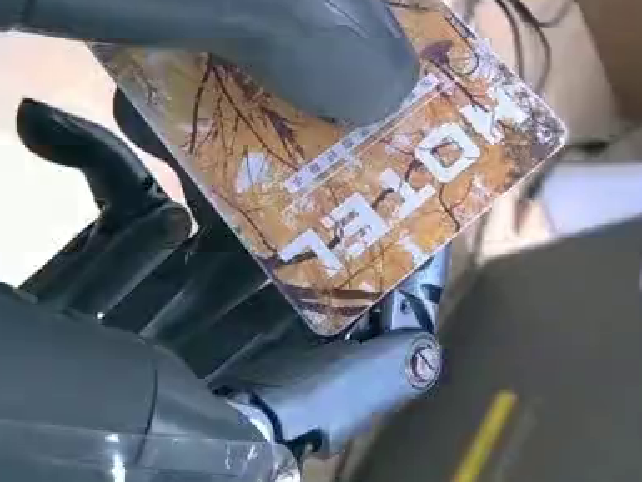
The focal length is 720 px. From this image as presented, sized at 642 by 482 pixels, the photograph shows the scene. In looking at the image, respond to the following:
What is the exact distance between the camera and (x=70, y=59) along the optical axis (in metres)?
0.319

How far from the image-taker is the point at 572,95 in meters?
0.687

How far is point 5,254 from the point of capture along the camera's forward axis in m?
0.309

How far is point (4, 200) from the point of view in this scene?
305 millimetres

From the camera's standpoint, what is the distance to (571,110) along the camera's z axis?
2.242 ft

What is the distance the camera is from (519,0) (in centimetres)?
59.9

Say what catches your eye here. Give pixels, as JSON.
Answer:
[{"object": "card", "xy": [352, 157]}]

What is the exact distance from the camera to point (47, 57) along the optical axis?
312mm

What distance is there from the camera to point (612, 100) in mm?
762
